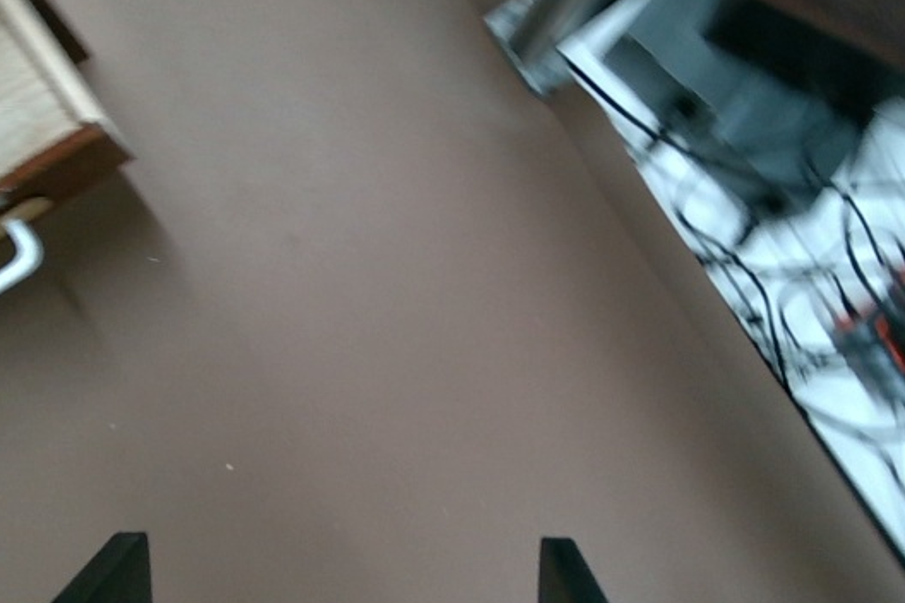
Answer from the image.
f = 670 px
The lateral move that lines the hand up with the handle is 21 centimeters to the left.
